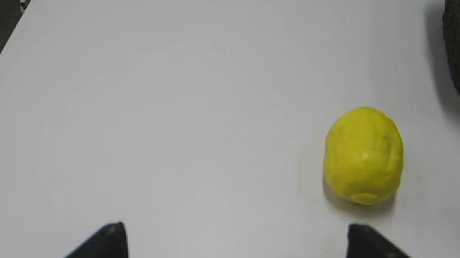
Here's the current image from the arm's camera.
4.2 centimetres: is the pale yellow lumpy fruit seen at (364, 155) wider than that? Yes.
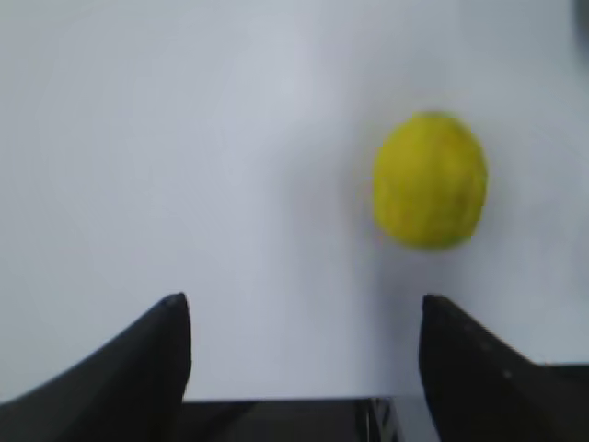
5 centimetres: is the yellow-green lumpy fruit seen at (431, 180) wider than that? Yes.
